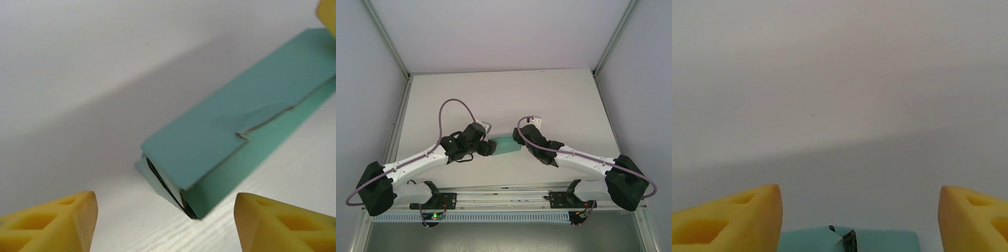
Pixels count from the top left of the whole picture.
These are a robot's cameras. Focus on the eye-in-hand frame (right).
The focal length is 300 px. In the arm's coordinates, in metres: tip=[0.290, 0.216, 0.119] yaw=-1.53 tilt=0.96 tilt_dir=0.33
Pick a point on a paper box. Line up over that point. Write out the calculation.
Paper box: pixel (813, 249)
Spot straight below the gripper: (932, 211)
Gap right in the picture: about -0.074 m
Gap up in the picture: about -0.020 m
Picture right, in the arm's axes = (cos(yaw), sin(yaw)) = (cos(-1.53), sin(-1.53)) = (0.041, -0.999)
Picture up, in the arm's axes = (-sin(yaw), cos(yaw)) = (0.999, 0.041)
Move = gap right * picture right + gap up * picture up = -0.074 * (0.041, -0.999) + (-0.020) * (0.999, 0.041) = (-0.023, 0.073) m
New position = tip + move = (0.290, 0.216) + (-0.023, 0.073) = (0.267, 0.289) m
Distance to move = sqrt((-0.023)^2 + 0.073^2) = 0.077 m
Lined up already (within 0.02 m)? 0.077 >= 0.02, so no
